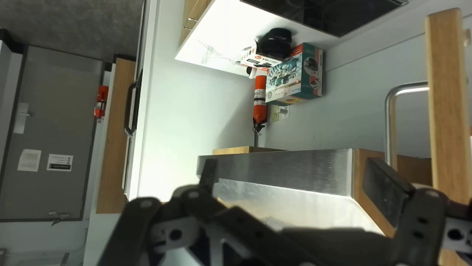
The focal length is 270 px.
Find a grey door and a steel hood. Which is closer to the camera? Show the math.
Grey door: at (63, 122), depth: about 392.2 cm
Steel hood: at (273, 166), depth: about 59.8 cm
Compare the depths: 59.8 < 392.2
Closer to the camera: steel hood
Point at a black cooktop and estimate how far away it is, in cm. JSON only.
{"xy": [324, 15], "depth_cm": 104.3}
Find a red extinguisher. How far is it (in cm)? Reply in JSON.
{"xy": [260, 107], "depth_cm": 172.2}
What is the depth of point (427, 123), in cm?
90.0
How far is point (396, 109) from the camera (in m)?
1.000
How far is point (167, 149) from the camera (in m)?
1.597
